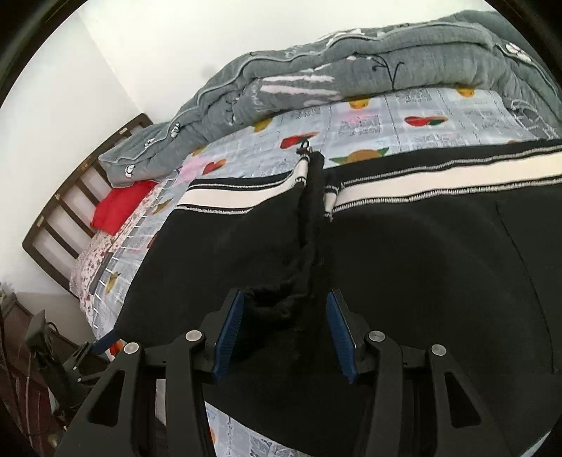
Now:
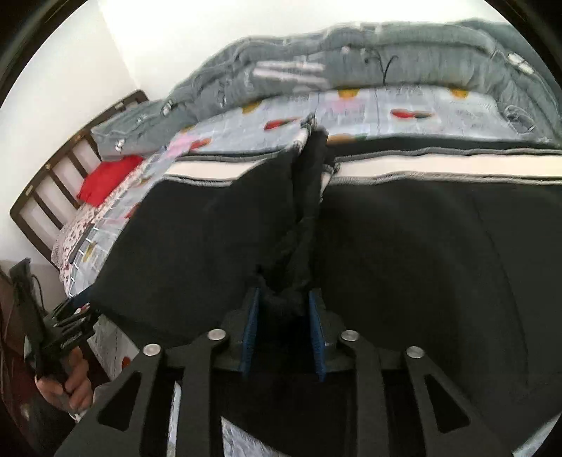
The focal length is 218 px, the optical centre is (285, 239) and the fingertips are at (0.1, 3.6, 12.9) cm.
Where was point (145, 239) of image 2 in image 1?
[165, 270]
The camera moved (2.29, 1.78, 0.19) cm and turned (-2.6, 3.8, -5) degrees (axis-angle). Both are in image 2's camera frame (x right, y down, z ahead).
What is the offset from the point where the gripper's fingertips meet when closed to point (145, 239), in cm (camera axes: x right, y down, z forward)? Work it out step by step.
Match in image 1: (165, 270)
Lens distortion: too large to triangulate
Depth by eye: about 20.5 cm
Right of the camera: about -15.4 cm
Down from the camera: about 0.0 cm
From the fingertips = (right, down, depth) - fingertips = (-15.4, 0.0, 20.5) - (0.1, 3.6, 12.9) = (-15.5, -3.6, 7.6) cm
Would closing now pinch that exact spot? no
